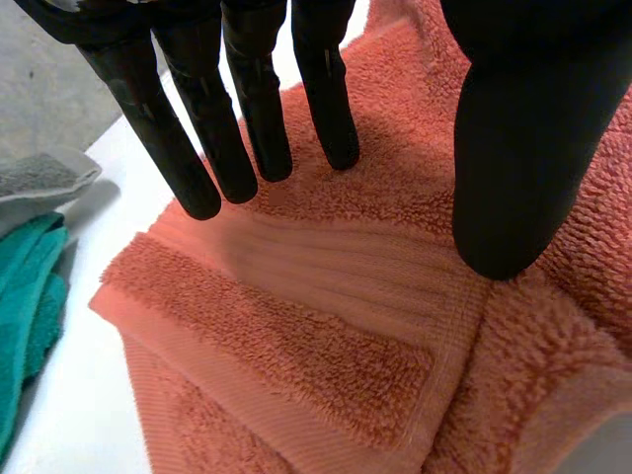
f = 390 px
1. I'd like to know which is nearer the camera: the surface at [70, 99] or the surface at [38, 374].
the surface at [38, 374]
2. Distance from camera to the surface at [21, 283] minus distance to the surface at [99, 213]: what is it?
around -2.6 inches
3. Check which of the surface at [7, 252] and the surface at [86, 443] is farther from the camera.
the surface at [7, 252]
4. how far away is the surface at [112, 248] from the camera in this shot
around 11.2 inches
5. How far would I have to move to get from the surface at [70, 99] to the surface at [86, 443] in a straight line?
around 17.2 inches
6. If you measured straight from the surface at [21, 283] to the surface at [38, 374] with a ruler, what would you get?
around 2.8 inches
